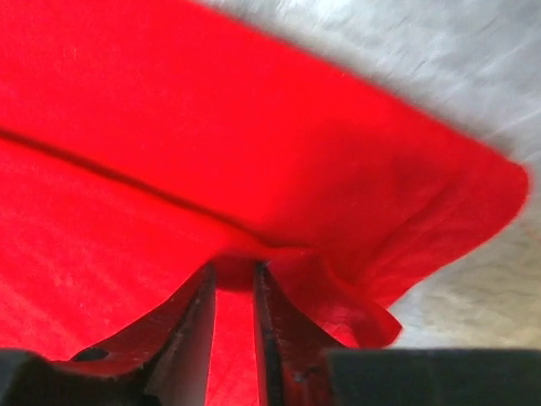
estimated depth of pixel (49, 87) ... 0.117 meters
pixel (216, 386) depth beyond pixel (516, 130) ... 0.093 meters
lens-to-pixel (452, 33) distance ... 0.101 meters
